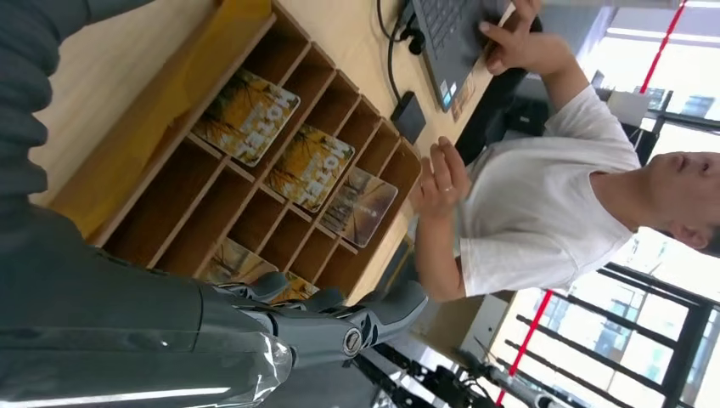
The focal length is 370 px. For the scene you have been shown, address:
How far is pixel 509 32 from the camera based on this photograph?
0.60 metres

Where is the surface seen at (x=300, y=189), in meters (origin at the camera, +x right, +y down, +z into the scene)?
(-0.042, -0.014, 0.261)

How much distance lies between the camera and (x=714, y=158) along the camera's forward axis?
1.924ft

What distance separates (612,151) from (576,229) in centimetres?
21.2

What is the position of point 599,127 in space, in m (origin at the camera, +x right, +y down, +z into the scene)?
(0.544, -0.183, 0.821)

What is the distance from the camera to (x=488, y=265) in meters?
0.72

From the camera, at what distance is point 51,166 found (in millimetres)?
220

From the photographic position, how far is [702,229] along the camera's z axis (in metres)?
0.60

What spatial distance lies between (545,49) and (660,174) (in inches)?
12.33

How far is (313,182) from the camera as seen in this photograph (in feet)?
0.86

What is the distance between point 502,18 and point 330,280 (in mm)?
582

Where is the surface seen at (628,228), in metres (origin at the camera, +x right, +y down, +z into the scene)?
(0.530, 0.038, 0.711)

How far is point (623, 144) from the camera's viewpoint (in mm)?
801

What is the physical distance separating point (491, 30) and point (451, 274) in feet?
1.41

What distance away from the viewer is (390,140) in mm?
310

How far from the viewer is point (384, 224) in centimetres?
30.4
